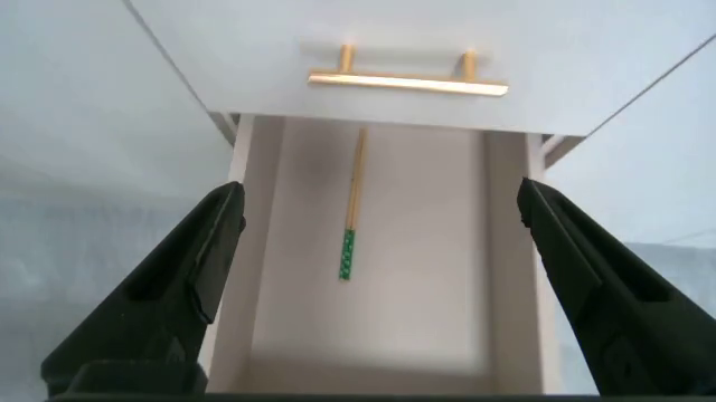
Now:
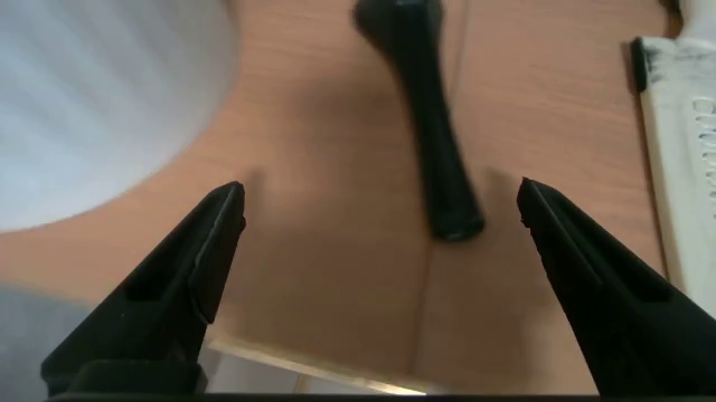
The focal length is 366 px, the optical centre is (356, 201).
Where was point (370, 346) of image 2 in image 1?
out of view
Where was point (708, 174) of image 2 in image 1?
out of view
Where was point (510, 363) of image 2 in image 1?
out of view
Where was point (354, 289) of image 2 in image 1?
out of view
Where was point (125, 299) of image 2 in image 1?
on the gripper
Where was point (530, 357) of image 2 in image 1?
out of view
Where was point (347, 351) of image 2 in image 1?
out of view
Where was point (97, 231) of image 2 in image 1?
out of view
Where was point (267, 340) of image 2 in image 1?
out of view
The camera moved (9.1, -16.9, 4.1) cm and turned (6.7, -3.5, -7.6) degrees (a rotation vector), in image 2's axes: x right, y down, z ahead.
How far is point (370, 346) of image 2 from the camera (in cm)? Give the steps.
Match in image 1: out of view, so can't triangulate
Depth by eye ≈ 13.5 cm
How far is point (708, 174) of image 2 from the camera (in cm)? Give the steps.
Match in image 1: out of view, so can't triangulate
Depth by eye ≈ 15.6 cm
